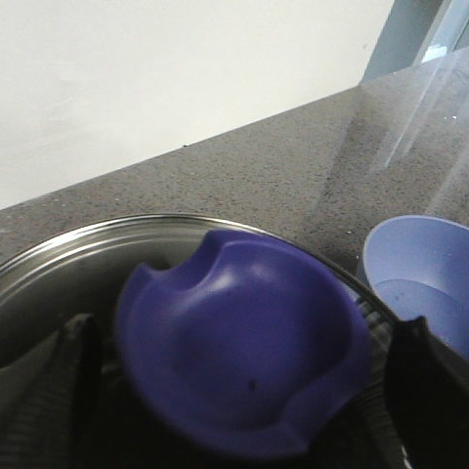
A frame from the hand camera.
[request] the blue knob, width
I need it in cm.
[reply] 5.4 cm
